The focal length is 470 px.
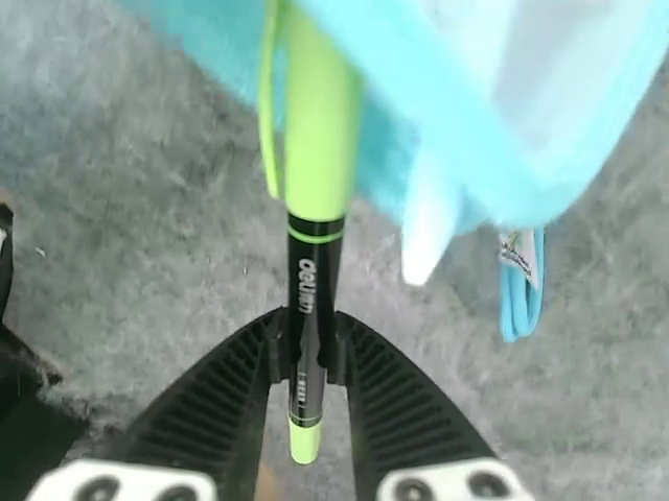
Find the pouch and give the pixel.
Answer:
(470, 104)

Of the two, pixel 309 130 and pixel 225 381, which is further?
pixel 225 381

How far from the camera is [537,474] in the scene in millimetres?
269

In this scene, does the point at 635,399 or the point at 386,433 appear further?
the point at 635,399

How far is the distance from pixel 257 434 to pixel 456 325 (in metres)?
0.14

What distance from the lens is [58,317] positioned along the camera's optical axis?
0.23 m

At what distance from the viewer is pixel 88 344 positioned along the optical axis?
0.764 feet

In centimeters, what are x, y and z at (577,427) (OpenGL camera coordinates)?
(12.5, -9.5, -25.4)

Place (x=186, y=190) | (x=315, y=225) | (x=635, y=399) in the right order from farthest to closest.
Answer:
(x=635, y=399) → (x=186, y=190) → (x=315, y=225)

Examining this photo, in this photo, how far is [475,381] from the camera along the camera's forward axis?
0.789ft

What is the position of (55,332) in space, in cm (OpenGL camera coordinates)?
(-14.0, -4.0, -23.0)

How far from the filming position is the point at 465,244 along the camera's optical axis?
206 mm

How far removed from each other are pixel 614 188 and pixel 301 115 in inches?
6.51

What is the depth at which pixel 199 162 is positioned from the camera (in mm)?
191

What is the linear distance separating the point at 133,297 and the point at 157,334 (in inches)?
0.87

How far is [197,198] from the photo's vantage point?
0.20 m

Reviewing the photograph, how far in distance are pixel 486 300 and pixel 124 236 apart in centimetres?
16.5

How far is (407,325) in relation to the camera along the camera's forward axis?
225 millimetres
